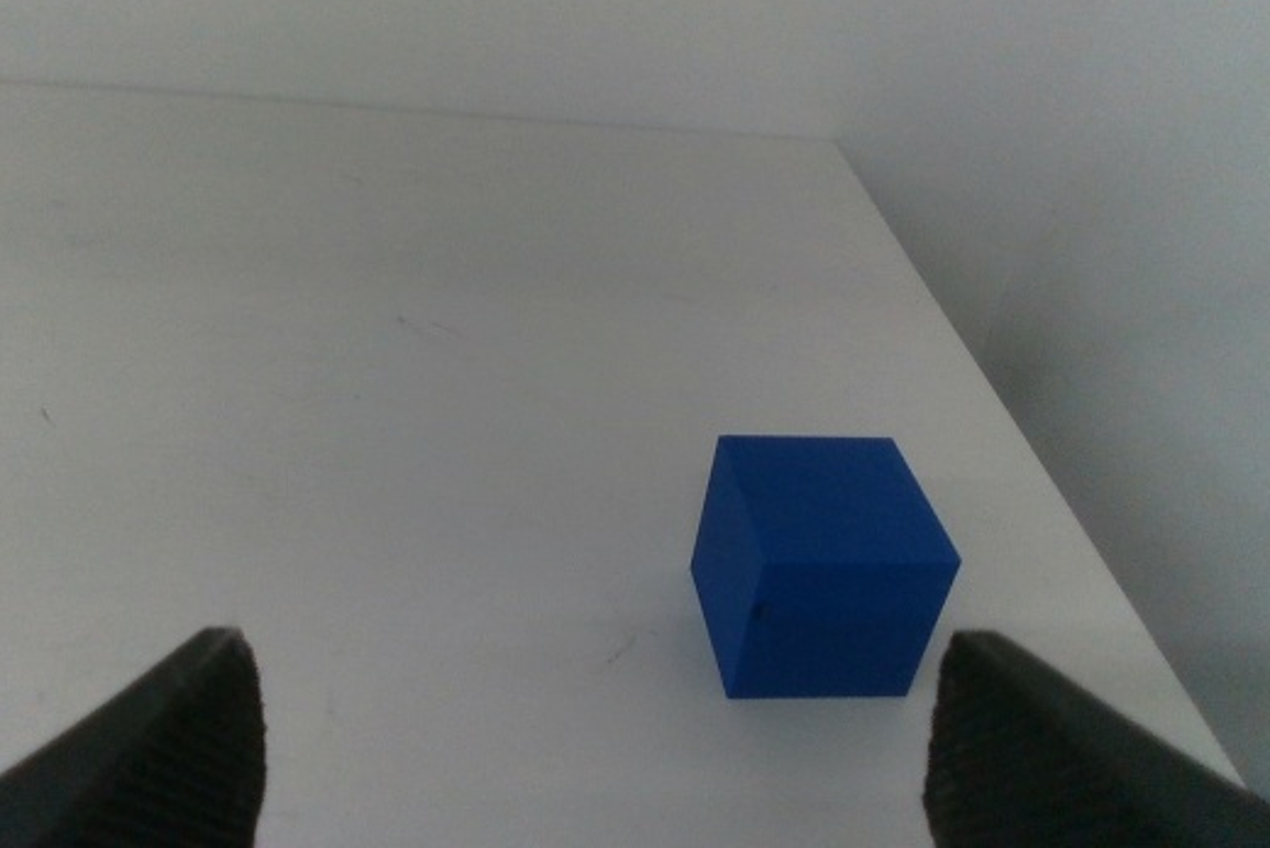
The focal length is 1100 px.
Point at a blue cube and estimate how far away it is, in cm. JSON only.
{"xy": [821, 563], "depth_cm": 27.0}
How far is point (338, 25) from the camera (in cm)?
59.4
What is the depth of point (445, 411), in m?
0.394
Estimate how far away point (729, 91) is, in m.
0.620
